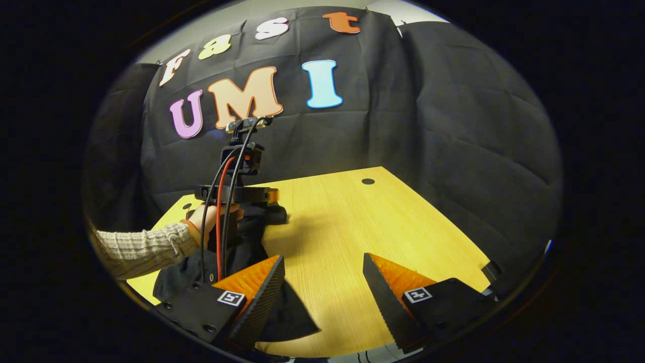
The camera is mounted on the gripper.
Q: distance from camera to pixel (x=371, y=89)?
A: About 60.1 centimetres.
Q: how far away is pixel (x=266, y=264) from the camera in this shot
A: Pixel (x=266, y=264) sits about 12.7 centimetres away.
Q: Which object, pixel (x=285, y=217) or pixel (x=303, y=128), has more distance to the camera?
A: Pixel (x=303, y=128) is further.
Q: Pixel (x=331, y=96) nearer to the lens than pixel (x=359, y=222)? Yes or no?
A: No.
